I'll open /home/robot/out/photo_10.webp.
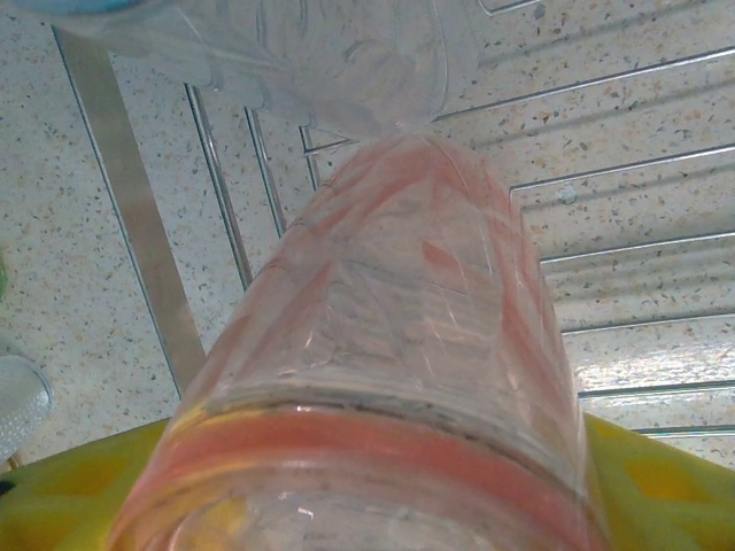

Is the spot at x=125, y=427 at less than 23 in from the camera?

yes

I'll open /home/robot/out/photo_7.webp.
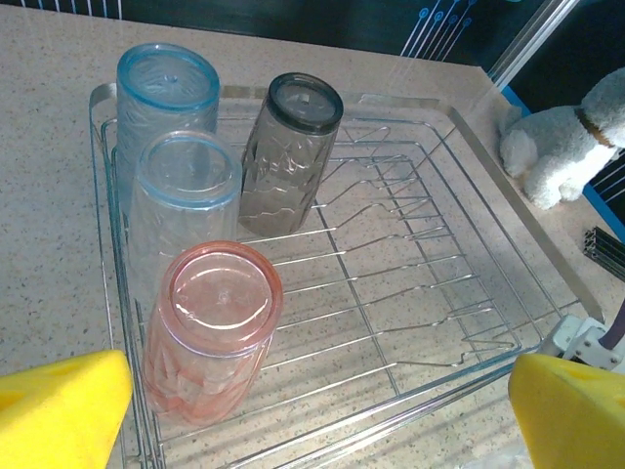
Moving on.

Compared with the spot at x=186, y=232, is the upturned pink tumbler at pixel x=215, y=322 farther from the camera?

no

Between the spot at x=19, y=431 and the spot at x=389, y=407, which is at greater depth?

the spot at x=389, y=407

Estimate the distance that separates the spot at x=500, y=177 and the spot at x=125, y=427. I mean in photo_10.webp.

10.4 in

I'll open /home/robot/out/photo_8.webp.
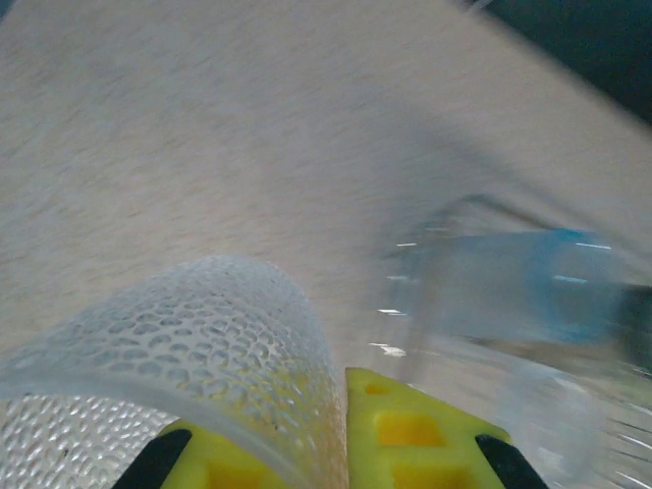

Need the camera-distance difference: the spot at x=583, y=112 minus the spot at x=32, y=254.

9.2 in

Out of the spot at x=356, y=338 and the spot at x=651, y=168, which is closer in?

the spot at x=356, y=338

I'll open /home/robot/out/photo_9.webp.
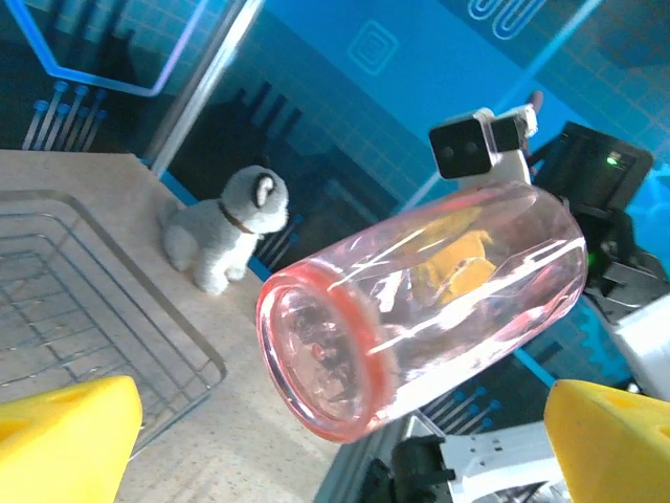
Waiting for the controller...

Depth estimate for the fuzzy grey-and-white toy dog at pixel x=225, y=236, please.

26.3 in

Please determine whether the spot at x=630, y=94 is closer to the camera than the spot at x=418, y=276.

no

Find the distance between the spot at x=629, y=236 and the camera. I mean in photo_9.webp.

12.6 in

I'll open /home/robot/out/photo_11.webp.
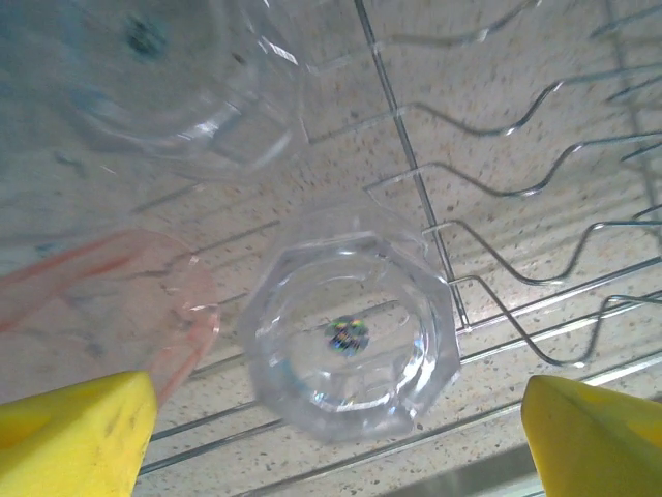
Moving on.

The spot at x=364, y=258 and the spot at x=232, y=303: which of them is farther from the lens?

the spot at x=232, y=303

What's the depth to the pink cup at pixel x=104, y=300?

9.3 in

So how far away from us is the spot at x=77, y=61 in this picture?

4.2 in

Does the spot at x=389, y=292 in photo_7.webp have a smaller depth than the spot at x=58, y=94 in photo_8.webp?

no

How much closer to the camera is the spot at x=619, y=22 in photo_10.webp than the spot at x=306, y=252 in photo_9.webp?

27.4 in

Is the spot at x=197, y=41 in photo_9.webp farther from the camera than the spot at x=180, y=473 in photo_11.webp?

yes

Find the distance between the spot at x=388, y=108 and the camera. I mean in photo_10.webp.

7.5 in

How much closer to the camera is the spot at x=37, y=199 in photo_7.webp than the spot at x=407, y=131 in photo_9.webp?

15.7 in

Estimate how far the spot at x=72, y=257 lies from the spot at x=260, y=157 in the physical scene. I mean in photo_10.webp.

5.2 in

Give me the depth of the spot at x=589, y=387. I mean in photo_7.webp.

2.8 in

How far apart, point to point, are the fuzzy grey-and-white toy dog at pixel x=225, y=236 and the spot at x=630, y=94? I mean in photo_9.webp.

26.6 in

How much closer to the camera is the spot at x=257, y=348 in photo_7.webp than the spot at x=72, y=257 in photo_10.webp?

2.6 in

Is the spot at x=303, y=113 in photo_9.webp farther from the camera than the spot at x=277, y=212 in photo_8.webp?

yes

